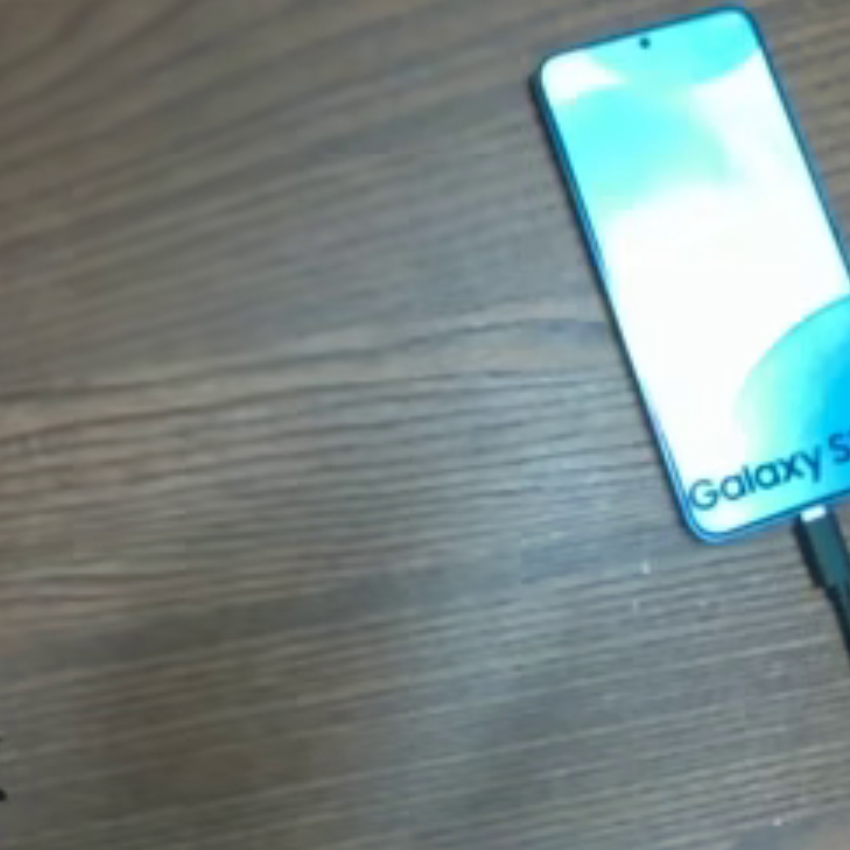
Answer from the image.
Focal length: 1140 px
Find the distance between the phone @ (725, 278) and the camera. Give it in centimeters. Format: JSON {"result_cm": 34.6}
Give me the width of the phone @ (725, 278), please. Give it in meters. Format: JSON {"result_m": 0.074}
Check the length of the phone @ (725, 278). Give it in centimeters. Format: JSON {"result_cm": 15.5}
